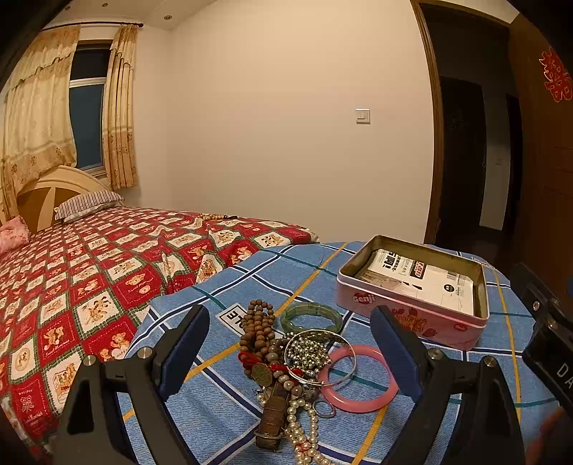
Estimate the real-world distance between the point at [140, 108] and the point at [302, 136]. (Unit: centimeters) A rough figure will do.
169 cm.

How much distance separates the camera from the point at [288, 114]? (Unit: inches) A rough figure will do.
50 in.

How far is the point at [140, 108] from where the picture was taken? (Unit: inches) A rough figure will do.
58 in.

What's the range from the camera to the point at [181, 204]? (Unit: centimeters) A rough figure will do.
207 cm.

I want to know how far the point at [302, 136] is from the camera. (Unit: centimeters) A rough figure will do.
129 cm.

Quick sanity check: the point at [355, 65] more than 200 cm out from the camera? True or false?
False.

